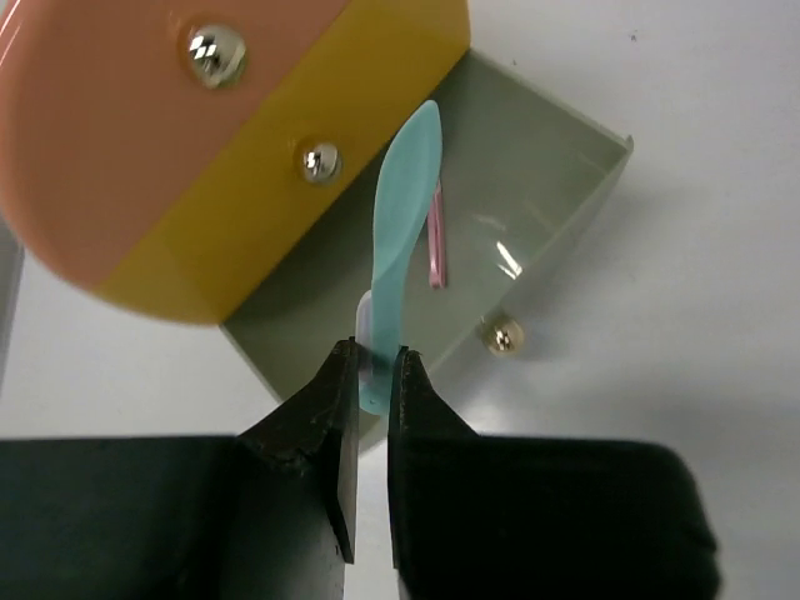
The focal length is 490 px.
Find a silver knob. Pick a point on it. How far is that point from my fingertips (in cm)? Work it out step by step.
Where the fingertips would meet: at (379, 359), depth ≈ 14.9 cm
Silver knob: at (218, 50), depth ≈ 17.5 cm
Ahead = object depth - fingertip depth = 17.5 - 14.9 = 2.6 cm
Right of the fingertips ≈ -5.9 cm
Down from the fingertips ≈ -10.8 cm
Total distance = sqrt(ahead^2 + right^2 + down^2) = sqrt(2.6^2 + (-5.9)^2 + (-10.8)^2) = 12.6 cm
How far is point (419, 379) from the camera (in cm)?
11.5
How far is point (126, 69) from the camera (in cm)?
16.6
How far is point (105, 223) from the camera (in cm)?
19.8
